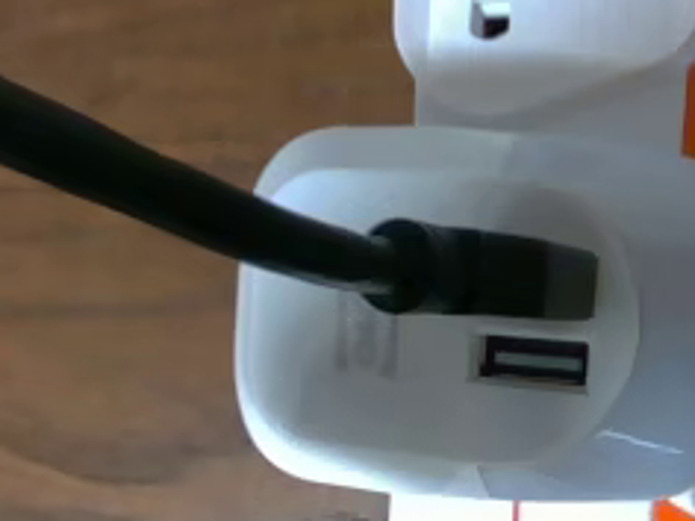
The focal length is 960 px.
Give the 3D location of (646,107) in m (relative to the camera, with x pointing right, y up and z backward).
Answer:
(0.044, 0.022, -0.142)

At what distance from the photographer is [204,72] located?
206 millimetres

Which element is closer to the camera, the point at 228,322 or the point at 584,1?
the point at 584,1

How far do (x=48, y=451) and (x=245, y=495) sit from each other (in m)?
0.053

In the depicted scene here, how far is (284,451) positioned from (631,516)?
54 millimetres

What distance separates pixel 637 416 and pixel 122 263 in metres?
0.133

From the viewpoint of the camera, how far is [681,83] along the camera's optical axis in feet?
0.461

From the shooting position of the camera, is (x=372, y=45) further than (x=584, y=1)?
Yes

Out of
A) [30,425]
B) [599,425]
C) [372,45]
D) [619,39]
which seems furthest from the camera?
[30,425]

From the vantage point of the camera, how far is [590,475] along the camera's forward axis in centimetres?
11.6

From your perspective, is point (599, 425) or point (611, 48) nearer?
point (599, 425)

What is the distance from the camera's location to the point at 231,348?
0.201 metres

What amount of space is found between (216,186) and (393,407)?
62 mm

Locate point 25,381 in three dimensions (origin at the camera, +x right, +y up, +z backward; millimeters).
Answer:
(-76, -29, -223)

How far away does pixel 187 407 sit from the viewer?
205 millimetres

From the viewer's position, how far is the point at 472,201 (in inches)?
4.66

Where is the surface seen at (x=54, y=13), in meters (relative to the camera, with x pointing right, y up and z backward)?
(-0.067, 0.056, -0.223)

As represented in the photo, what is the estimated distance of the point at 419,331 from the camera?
0.399ft

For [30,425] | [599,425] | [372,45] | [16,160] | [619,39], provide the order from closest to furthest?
[16,160] → [599,425] → [619,39] → [372,45] → [30,425]

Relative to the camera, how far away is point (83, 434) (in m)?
0.216

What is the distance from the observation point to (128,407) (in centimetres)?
21.1

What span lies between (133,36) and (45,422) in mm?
90
